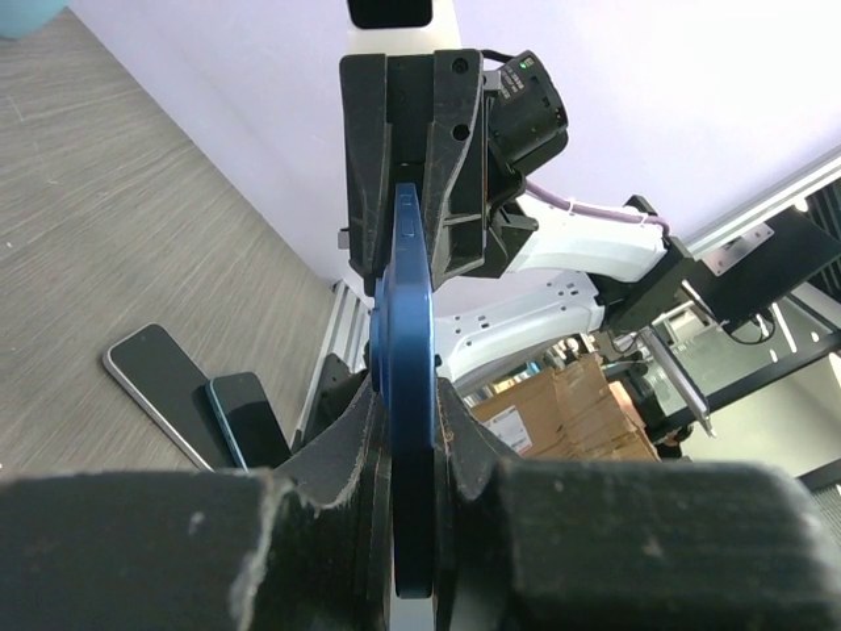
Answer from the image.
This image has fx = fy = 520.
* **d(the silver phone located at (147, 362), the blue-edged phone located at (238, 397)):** 9 cm
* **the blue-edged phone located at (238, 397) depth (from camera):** 47 cm
